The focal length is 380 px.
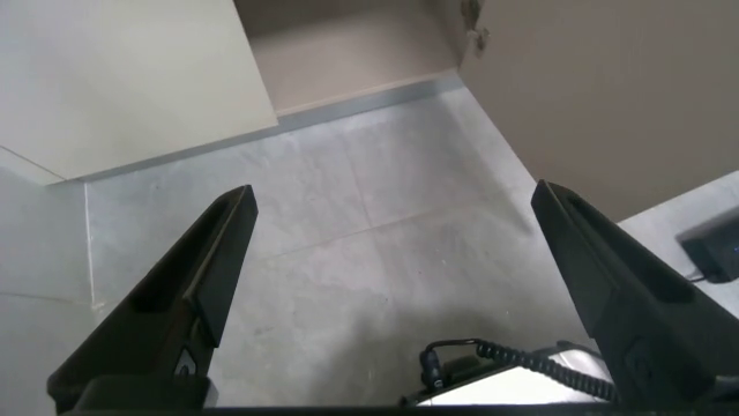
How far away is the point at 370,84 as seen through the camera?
0.728m

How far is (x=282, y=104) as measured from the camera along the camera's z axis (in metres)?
0.714

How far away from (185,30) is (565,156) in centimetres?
56.5

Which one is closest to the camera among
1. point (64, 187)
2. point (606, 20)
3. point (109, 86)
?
point (606, 20)

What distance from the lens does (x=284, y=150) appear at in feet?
2.718

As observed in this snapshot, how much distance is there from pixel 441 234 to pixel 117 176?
0.701m

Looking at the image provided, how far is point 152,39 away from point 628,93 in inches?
23.43

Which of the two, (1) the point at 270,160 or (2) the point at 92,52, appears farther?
(1) the point at 270,160

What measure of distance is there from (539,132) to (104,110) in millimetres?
682

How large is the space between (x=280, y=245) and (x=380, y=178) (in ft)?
0.842

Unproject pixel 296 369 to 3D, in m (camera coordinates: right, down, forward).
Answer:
(-0.134, 0.296, 0.705)

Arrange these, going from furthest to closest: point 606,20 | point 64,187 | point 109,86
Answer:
point 64,187 → point 109,86 → point 606,20

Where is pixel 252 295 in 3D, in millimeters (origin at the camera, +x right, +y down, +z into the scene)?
(-227, 165, 743)

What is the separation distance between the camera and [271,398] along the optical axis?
68.3 cm

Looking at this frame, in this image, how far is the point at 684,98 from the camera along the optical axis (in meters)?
0.376

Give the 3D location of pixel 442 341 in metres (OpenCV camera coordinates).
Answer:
(0.146, 0.252, 0.727)

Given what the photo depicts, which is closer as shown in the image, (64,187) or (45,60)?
(45,60)

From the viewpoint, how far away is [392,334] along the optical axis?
0.731 m

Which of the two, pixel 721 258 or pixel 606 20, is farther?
pixel 721 258

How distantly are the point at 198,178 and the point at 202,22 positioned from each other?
391 millimetres

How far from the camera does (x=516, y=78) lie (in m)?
0.615

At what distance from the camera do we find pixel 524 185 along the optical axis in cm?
82.9

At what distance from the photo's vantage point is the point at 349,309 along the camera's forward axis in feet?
2.435
